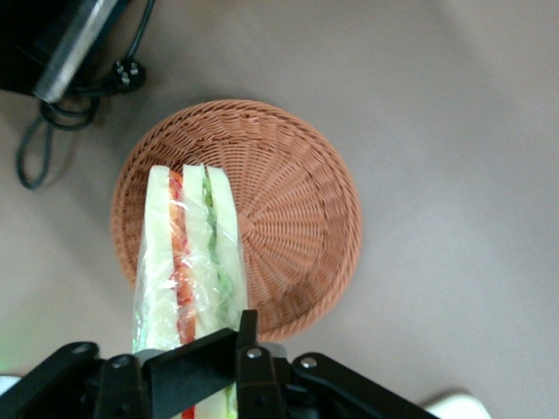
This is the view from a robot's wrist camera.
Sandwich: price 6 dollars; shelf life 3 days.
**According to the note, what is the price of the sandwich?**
The sandwich's price is 6 dollars.

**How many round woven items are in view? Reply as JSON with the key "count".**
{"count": 1}

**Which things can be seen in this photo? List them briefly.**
Sandwich, basket, cable, plug, gripper

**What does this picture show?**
A black gripper holds a plastic-wrapped sandwich over a round woven basket on a pale grey surface, with a black cable and plug nearby.

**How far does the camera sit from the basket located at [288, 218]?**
426 mm.

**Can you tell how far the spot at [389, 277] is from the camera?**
About 443 mm from the camera.

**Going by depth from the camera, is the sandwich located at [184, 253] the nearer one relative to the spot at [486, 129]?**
yes

